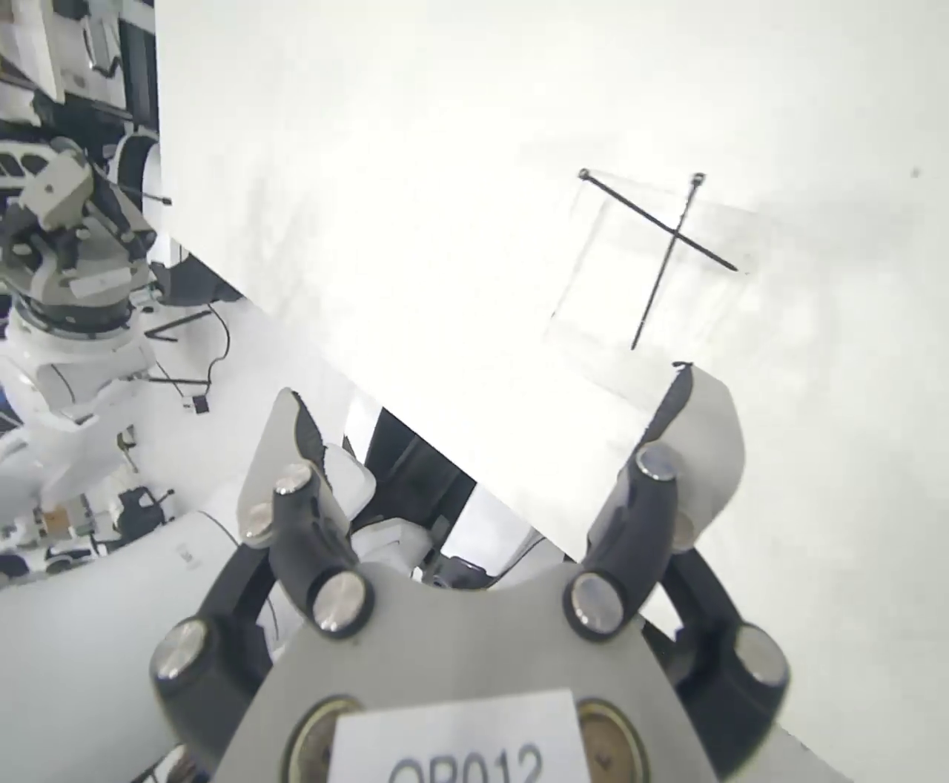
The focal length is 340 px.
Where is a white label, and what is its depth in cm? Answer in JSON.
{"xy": [506, 738], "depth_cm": 4.4}
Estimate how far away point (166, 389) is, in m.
2.744
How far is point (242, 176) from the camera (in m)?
0.409
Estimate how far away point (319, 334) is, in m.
0.384
